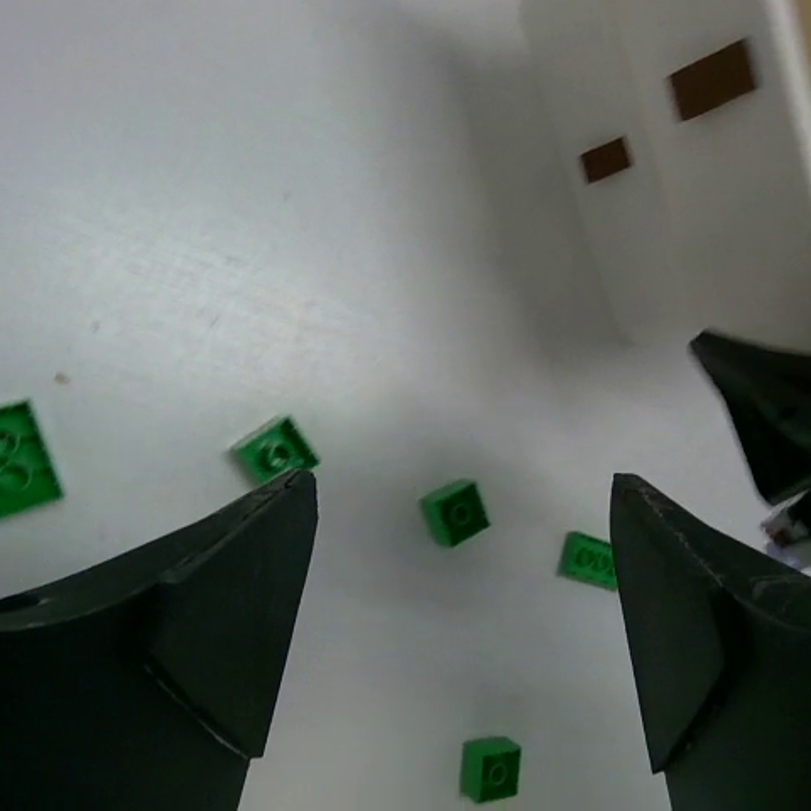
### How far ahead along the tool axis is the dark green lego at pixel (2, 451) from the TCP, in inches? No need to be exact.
3 inches

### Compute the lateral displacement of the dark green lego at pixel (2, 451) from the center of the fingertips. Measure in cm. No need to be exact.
21 centimetres to the left

